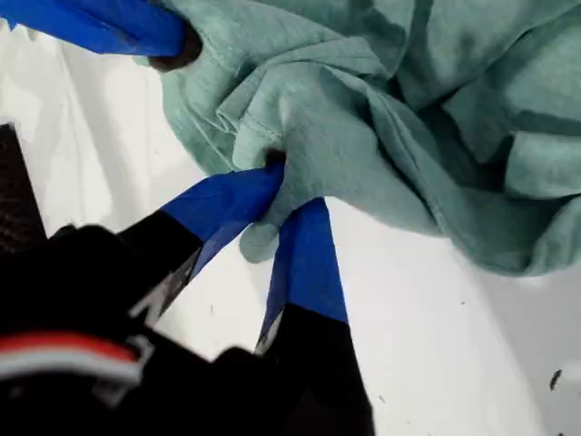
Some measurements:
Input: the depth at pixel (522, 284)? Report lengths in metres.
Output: roughly 0.236 m
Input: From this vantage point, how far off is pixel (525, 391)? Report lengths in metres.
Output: roughly 0.242 m
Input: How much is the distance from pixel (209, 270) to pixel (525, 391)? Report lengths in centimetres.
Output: roughly 26.4 cm
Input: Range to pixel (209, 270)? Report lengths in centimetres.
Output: roughly 40.9 cm
